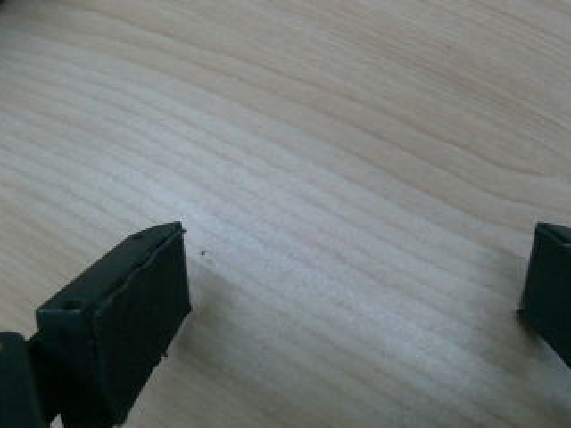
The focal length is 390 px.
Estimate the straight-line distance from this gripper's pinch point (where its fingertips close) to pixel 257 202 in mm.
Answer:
29

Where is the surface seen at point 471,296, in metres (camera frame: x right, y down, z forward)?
(0.049, 0.022, 0.097)

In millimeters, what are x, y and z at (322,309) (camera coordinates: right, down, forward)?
(10, 25, 101)

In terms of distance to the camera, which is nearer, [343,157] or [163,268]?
[163,268]

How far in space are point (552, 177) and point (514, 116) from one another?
23mm

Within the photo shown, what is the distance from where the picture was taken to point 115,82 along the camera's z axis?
13.9 cm

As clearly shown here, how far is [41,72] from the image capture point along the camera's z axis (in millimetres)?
145

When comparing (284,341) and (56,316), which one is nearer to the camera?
(56,316)

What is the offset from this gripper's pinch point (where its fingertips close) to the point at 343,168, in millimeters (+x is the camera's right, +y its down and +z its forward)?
(-2, -20, 5)

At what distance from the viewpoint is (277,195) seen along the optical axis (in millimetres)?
115

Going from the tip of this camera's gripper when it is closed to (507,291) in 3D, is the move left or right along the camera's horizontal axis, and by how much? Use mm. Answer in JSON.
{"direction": "right", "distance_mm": 39}

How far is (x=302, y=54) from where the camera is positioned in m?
0.14

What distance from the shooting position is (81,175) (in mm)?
125

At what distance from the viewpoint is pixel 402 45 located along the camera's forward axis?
0.431ft

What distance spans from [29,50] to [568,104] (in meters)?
0.19

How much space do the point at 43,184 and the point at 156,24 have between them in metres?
0.07

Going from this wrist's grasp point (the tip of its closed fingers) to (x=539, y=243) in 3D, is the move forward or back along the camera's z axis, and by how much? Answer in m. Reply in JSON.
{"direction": "back", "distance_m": 0.036}

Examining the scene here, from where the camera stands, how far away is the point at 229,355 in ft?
0.33

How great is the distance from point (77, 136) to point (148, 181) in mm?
31

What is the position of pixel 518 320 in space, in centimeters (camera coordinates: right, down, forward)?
(6.0, 2.7, 9.3)

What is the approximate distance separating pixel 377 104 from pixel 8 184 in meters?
0.12

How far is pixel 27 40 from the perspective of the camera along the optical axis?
0.497 feet

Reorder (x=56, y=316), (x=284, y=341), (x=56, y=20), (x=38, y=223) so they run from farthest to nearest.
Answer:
(x=56, y=20) → (x=38, y=223) → (x=284, y=341) → (x=56, y=316)

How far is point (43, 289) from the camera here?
0.11m

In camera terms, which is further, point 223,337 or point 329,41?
point 329,41

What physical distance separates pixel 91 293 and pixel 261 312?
4.9 cm

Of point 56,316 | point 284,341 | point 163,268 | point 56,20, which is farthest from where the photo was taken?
point 56,20
